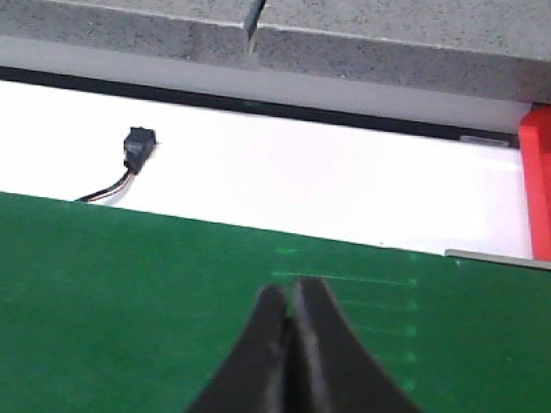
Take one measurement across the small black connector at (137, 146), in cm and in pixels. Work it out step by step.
Actual size ≈ 3.4 cm
Edge pixels: (128, 167), (146, 130)
Size in pixels = √((146 - 128)² + (167 - 130)²) = 41 px
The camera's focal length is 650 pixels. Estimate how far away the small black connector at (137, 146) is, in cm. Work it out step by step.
Depth = focal length × actual size / size in pixels = 650 × 3.4 / 41 = 53.9 cm
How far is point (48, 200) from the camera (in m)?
0.394
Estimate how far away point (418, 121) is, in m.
0.547
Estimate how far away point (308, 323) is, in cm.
9.7
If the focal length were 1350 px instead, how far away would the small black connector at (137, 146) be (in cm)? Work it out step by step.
Depth = focal length × actual size / size in pixels = 1350 × 3.4 / 41 = 112.0 cm
